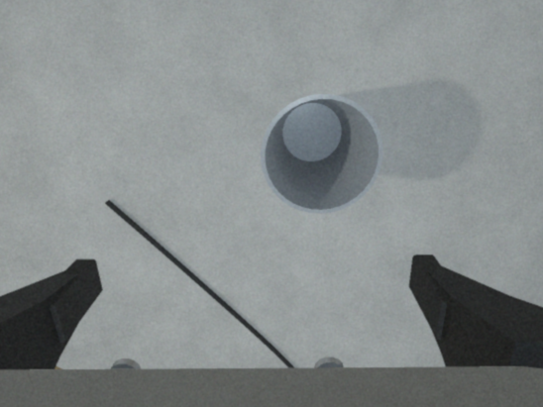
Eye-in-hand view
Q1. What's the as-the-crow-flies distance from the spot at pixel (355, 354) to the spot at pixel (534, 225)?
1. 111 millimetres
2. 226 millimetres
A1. 2.

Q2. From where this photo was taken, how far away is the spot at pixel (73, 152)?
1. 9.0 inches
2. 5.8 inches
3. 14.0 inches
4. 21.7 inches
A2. 3.

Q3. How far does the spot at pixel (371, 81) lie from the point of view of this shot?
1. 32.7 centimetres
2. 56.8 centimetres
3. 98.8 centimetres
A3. 1.

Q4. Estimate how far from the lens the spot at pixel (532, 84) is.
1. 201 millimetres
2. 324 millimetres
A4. 2.

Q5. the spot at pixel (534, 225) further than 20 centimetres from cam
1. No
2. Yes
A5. 2.

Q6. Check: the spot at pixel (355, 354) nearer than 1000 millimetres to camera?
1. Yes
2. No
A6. 1.

